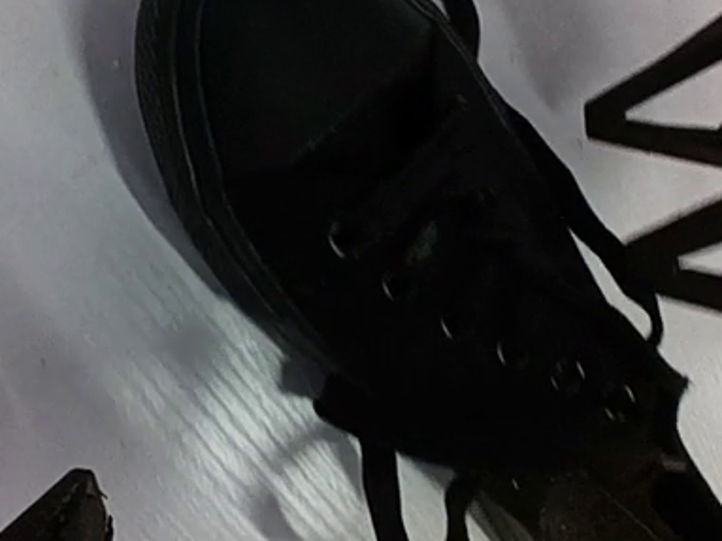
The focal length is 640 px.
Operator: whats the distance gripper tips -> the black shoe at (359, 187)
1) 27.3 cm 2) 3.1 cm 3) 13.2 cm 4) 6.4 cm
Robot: 4)
